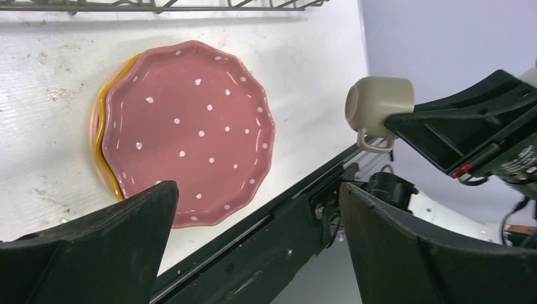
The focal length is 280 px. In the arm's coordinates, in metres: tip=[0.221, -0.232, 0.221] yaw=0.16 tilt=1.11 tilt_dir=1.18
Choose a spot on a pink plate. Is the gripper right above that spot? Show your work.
Pink plate: pixel (189, 131)
Spot straight below the gripper: (139, 170)
Error right in the picture ≈ 0.051 m
Error up in the picture ≈ 0.040 m
Picture right, in the arm's axes = (cos(yaw), sin(yaw)) = (cos(0.16), sin(0.16)) = (0.987, 0.159)
Picture up, in the arm's axes = (-sin(yaw), cos(yaw)) = (-0.159, 0.987)
Move = error right × picture right + error up × picture up = 0.051 × (0.987, 0.159) + 0.040 × (-0.159, 0.987) = (0.044, 0.048) m
Target = tip + move = (0.221, -0.232) + (0.044, 0.048) = (0.265, -0.184) m
Length of the move = √(0.044² + 0.048²) = 0.065 m
Lined up (within 0.02 m)? 0.065 ≥ 0.02, so no
